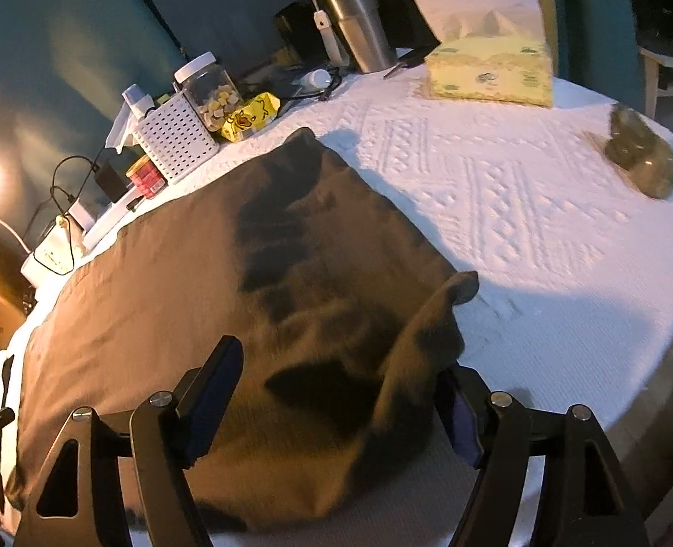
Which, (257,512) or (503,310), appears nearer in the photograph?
(257,512)

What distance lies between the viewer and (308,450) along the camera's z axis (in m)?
0.11

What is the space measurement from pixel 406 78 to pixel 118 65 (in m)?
0.47

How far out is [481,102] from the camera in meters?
0.24

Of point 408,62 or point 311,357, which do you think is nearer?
point 311,357

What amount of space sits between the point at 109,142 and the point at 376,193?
49.7 cm

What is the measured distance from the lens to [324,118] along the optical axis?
0.35 metres

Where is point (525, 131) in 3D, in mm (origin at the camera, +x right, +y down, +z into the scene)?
(158, -115, 195)

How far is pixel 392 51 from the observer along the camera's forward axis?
392 mm

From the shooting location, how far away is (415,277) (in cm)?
15.3

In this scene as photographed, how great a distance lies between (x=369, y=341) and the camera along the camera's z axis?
0.444 ft

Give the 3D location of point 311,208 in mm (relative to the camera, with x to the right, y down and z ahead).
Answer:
(-18, -46, 213)

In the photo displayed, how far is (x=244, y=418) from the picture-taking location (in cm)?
12.8

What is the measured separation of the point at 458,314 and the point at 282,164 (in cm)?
19.5

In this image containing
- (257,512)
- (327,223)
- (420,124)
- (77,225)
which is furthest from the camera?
(77,225)

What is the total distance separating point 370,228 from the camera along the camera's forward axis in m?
0.18

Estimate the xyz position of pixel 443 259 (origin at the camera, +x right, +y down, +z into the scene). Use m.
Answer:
(0.057, -0.007, 0.155)

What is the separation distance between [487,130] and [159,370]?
313 mm

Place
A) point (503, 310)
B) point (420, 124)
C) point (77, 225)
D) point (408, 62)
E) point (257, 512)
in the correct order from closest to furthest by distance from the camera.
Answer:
point (257, 512)
point (503, 310)
point (420, 124)
point (408, 62)
point (77, 225)

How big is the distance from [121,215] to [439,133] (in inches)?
21.32

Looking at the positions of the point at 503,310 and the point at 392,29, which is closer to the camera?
the point at 503,310

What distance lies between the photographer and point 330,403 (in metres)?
0.12

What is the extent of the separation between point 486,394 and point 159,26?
0.59 m
